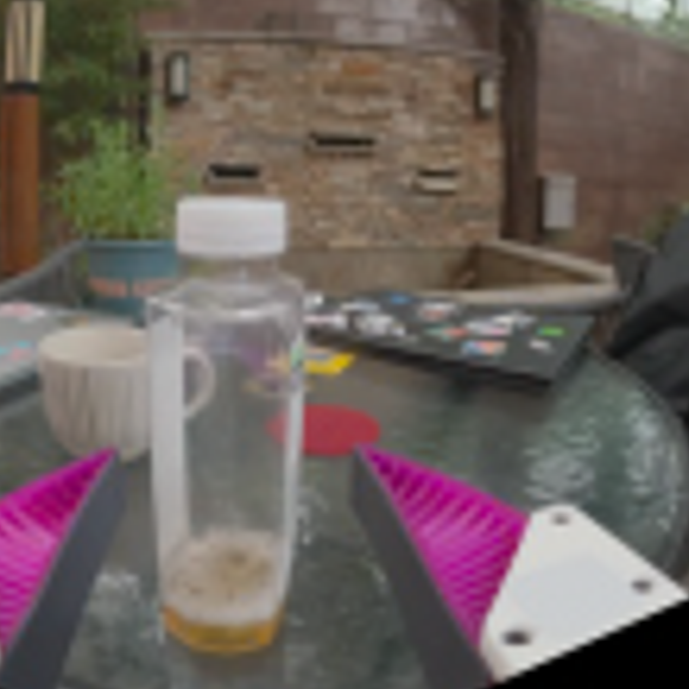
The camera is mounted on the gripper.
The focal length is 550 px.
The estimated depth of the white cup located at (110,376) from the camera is 353 mm.
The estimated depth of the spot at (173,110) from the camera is 3033 mm.
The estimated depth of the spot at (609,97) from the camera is 3998 mm.
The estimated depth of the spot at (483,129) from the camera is 3721 mm.
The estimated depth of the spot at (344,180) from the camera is 3505 mm.
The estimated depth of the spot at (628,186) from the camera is 4328 mm.
